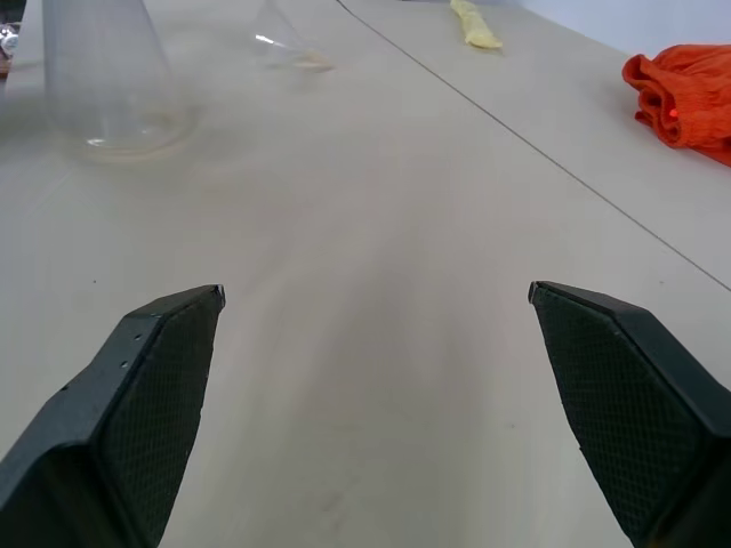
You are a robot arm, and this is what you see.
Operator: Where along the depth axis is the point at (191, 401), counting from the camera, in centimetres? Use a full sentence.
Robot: The distance from the camera to the point at (191, 401) is 8.1cm.
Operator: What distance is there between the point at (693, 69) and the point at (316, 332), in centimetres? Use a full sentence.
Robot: Going straight from the point at (693, 69) to the point at (316, 332) covers 50.6cm.
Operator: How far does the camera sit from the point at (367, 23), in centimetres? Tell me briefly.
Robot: The camera is separated from the point at (367, 23) by 61.0cm.
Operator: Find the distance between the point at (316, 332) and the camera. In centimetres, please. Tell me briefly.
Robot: The depth at the point at (316, 332) is 20.6cm.
